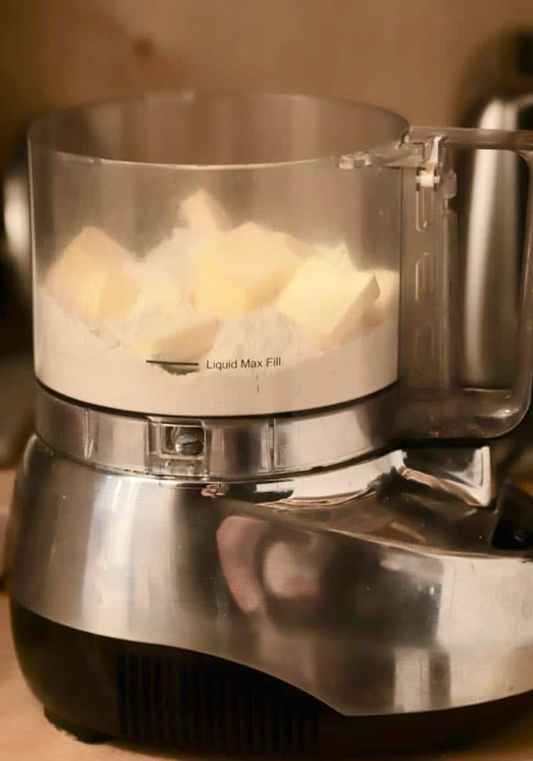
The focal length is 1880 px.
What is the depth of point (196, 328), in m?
0.721
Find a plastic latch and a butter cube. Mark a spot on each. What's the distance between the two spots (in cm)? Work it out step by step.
Plastic latch: pixel (176, 440), depth: about 73.3 cm
Butter cube: pixel (244, 269), depth: about 72.4 cm
Offset across the image: about 7.2 cm
Depth offset = 73.3 - 72.4 = 0.9 cm
Distance = sqrt(offset across the image^2 + depth offset^2) = sqrt(7.2^2 + 0.9^2) = 7.3 cm
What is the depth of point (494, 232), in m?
0.957
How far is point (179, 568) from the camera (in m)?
0.726
